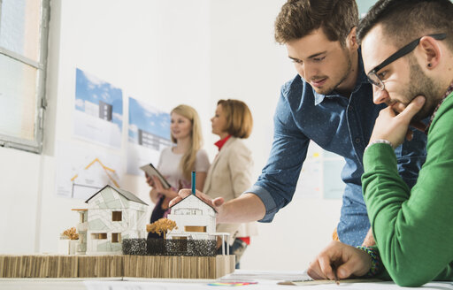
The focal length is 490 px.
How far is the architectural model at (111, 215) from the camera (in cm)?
110.1
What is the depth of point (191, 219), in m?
1.055
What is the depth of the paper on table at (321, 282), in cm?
90.5
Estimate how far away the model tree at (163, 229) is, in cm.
104.2
